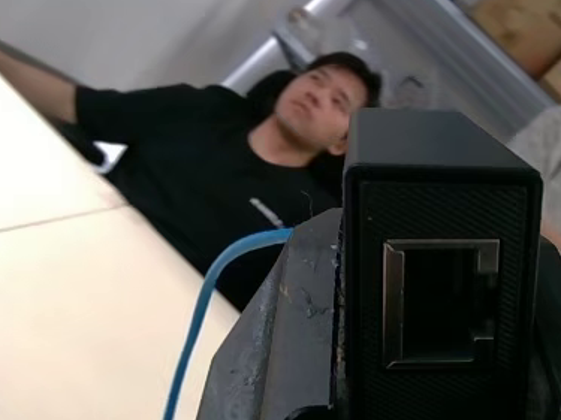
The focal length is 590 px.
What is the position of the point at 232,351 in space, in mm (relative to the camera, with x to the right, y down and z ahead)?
(-5, 17, 71)

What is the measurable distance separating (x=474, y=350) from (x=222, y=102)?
1.032 metres

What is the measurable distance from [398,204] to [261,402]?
0.025m

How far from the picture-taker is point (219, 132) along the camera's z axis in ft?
3.389

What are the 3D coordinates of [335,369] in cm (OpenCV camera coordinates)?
(0.6, 1.7, 6.3)

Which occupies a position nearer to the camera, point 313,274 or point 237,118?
point 313,274

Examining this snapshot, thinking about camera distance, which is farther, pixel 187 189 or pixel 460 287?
pixel 187 189

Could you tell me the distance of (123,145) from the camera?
1023 millimetres

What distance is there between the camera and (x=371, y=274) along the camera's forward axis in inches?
2.53

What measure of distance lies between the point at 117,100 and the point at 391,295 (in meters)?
1.017

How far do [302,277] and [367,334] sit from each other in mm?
14

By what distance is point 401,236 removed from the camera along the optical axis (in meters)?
0.063

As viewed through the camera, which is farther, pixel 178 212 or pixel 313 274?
pixel 178 212

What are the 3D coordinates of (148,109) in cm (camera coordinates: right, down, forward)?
(-22.1, -17.1, 102.8)

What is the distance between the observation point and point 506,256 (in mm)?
63

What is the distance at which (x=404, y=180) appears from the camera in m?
0.063

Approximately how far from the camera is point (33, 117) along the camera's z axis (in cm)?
82.7

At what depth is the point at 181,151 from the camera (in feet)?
3.279

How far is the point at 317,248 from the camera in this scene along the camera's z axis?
81mm

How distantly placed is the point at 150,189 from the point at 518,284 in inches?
36.99
